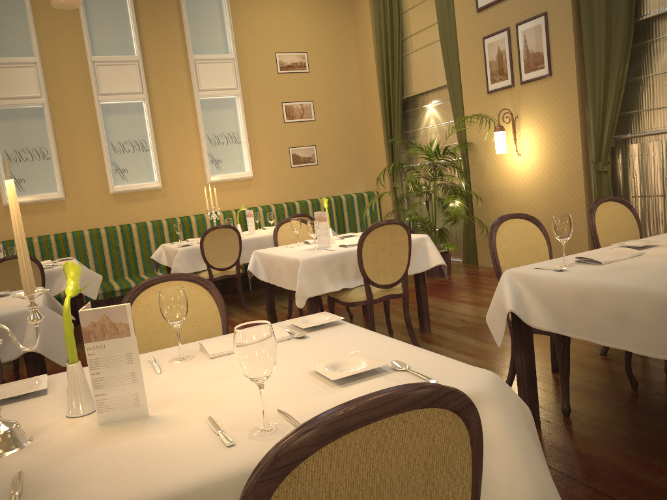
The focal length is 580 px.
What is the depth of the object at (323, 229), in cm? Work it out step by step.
Edge pixels: (320, 211), (325, 248)
Physical size ≈ 28.7 cm
Size in pixels = √((325 - 320)² + (248 - 211)²) = 37 px
Distance = focal length × physical size / size in pixels = 580 × 28.7 / 37 = 449.9 cm
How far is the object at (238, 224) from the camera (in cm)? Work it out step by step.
Edge pixels: (243, 203), (238, 230)
Physical size ≈ 31.9 cm
Size in pixels = √((243 - 238)² + (230 - 203)²) = 27 px
Distance = focal length × physical size / size in pixels = 580 × 31.9 / 27 = 685.3 cm
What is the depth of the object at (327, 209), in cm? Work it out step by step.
Edge pixels: (324, 197), (334, 243)
Physical size ≈ 37.9 cm
Size in pixels = √((334 - 324)² + (243 - 197)²) = 47 px
Distance = focal length × physical size / size in pixels = 580 × 37.9 / 47 = 467.7 cm
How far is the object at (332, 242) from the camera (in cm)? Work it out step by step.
Edge pixels: (304, 241), (335, 240)
Physical size ≈ 26.6 cm
Size in pixels = √((335 - 304)² + (241 - 240)²) = 31 px
Distance = focal length × physical size / size in pixels = 580 × 26.6 / 31 = 497.7 cm
